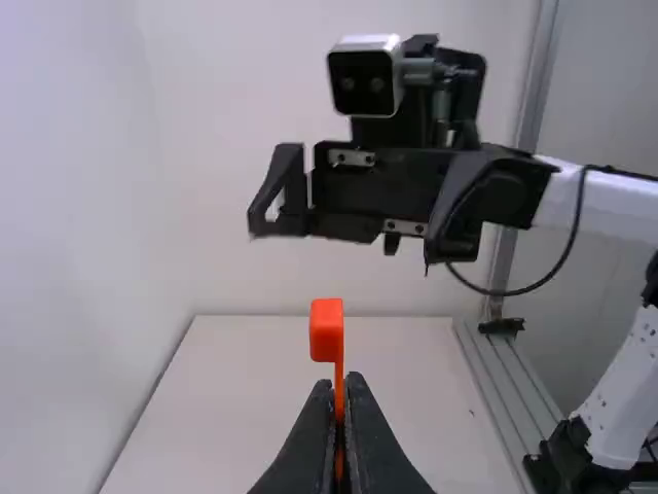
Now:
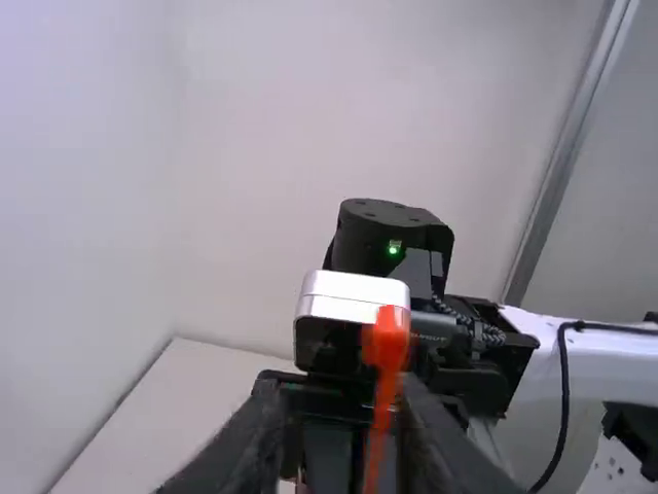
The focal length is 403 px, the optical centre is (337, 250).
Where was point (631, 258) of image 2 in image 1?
[624, 150]
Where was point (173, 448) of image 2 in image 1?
[216, 411]
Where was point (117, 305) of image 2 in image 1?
[133, 291]
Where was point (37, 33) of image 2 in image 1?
out of view
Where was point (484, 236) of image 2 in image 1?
hidden
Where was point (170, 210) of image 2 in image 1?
[162, 192]
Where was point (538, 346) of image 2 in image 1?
moved
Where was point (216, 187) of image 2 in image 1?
[202, 161]
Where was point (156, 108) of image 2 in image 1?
[125, 91]
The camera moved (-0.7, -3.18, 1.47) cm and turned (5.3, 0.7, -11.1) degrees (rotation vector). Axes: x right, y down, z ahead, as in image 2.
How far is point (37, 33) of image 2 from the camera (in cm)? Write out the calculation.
Same point in image 1: out of view, so can't triangulate
Depth by eye ≈ 46.4 cm
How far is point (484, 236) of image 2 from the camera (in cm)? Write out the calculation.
Same point in image 1: hidden, so can't triangulate
Depth by eye ≈ 89.7 cm
